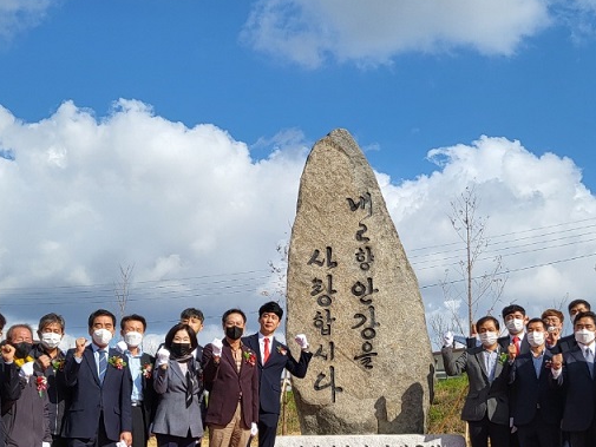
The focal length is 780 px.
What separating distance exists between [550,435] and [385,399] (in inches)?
62.0

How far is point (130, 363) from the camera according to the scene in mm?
6296

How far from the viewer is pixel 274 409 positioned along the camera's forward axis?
6555 mm

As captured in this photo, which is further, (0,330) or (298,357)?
(298,357)

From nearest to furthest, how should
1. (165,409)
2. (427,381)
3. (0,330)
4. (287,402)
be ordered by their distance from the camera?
1. (0,330)
2. (165,409)
3. (427,381)
4. (287,402)

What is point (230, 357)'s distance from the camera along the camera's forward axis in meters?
6.27

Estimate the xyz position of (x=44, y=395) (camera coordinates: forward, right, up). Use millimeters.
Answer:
(5510, -1812, -1238)

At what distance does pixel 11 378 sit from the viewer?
527 centimetres

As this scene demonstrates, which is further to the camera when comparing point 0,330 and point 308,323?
point 308,323

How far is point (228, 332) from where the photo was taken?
20.7 feet

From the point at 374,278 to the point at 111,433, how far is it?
286 centimetres

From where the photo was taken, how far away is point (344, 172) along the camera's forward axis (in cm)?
766

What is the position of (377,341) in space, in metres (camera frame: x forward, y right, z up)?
(7.15, 0.74, -1.11)

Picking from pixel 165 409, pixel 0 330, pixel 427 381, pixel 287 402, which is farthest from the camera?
pixel 287 402

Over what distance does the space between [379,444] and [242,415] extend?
4.13 ft

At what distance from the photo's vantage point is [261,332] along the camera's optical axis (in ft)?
22.1

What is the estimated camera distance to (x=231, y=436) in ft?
20.3

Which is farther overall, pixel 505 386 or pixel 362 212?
pixel 362 212

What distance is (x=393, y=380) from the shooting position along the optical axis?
277 inches

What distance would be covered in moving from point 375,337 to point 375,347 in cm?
9

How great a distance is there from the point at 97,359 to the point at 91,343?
0.48ft

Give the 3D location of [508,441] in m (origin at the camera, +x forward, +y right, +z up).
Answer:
(6.28, 1.75, -1.82)

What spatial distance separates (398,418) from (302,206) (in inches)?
87.3
